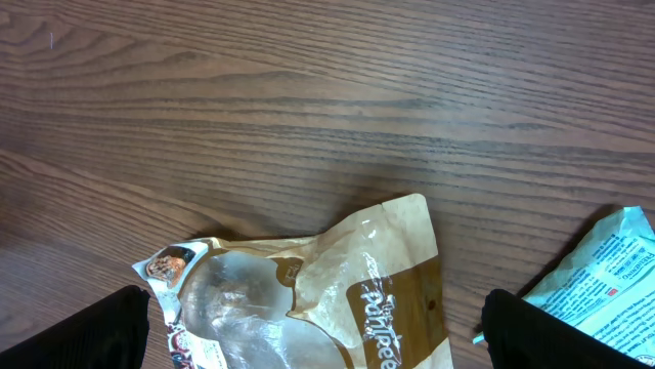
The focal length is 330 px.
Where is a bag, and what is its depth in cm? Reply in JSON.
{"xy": [328, 287], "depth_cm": 21.3}
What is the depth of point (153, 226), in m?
0.283
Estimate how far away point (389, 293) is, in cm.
20.7
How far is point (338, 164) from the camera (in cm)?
24.4
